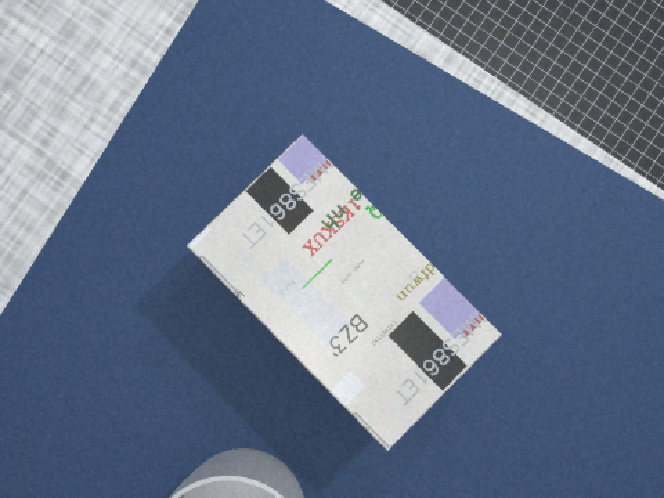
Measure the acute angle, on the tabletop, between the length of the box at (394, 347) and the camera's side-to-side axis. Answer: 45 deg.
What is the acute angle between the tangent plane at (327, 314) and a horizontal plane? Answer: 0 deg.
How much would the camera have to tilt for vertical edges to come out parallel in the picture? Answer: 86 deg.
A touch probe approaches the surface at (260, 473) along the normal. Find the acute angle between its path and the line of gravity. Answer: 88 deg.
